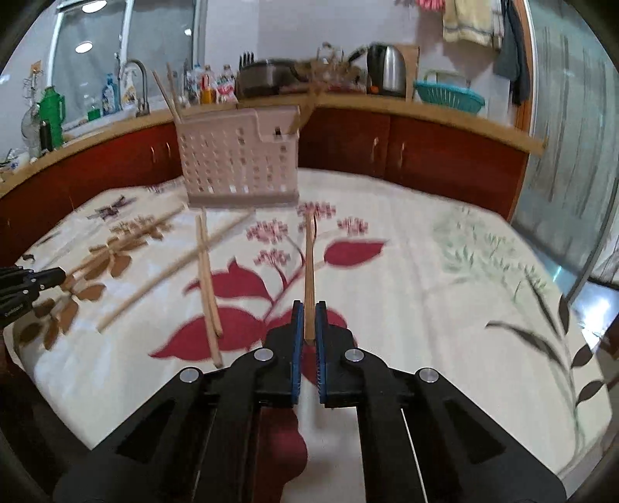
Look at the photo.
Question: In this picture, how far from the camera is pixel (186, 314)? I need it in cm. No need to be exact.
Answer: 18 cm

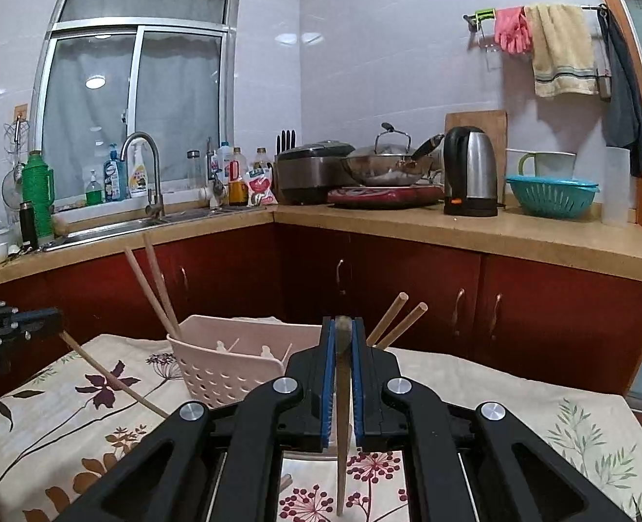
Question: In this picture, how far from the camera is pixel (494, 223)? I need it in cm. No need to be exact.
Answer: 57 cm

